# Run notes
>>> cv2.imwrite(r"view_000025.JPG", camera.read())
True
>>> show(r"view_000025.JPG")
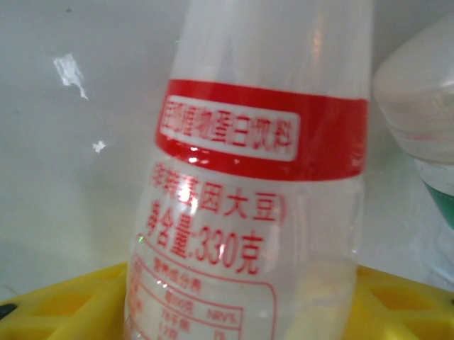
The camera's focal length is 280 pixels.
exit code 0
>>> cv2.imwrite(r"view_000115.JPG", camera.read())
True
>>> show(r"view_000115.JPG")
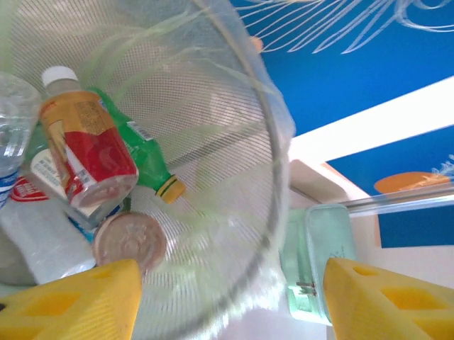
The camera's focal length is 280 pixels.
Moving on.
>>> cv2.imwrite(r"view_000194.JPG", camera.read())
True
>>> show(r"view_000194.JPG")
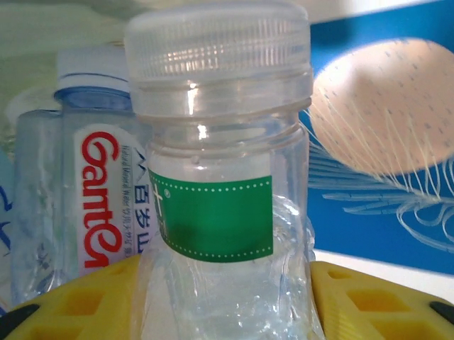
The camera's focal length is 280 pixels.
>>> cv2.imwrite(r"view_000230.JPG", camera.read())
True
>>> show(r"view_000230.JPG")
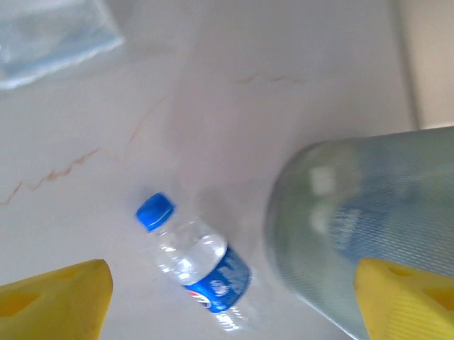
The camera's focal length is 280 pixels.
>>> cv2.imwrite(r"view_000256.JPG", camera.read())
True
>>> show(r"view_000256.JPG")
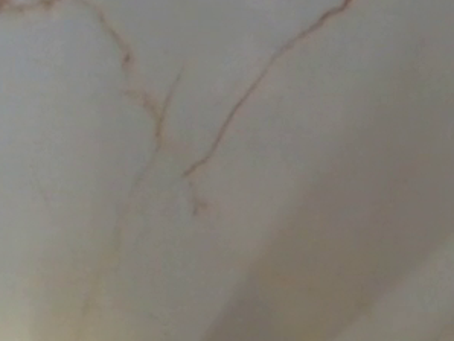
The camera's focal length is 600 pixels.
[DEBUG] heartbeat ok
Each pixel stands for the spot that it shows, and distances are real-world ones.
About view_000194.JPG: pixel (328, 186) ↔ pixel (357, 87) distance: 16.3 centimetres
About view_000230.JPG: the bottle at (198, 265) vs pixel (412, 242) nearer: pixel (412, 242)
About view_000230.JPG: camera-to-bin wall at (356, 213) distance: 22.9 centimetres
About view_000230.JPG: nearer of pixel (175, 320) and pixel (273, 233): pixel (175, 320)
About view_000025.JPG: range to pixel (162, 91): 8.2 centimetres
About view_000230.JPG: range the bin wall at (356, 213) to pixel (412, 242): 5.1 centimetres
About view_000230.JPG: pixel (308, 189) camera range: 29.6 centimetres
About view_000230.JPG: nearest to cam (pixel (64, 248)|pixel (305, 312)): pixel (64, 248)
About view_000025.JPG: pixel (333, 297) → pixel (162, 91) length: 7.0 centimetres
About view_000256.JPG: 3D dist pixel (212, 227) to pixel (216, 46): 2.3 centimetres
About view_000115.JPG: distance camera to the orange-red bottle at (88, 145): 23.1 centimetres
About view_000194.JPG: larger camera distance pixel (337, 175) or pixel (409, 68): pixel (337, 175)
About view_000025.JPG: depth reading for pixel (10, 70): 7.6 centimetres
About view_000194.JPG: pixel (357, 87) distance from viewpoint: 29.6 centimetres
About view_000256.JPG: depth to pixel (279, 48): 7.3 centimetres
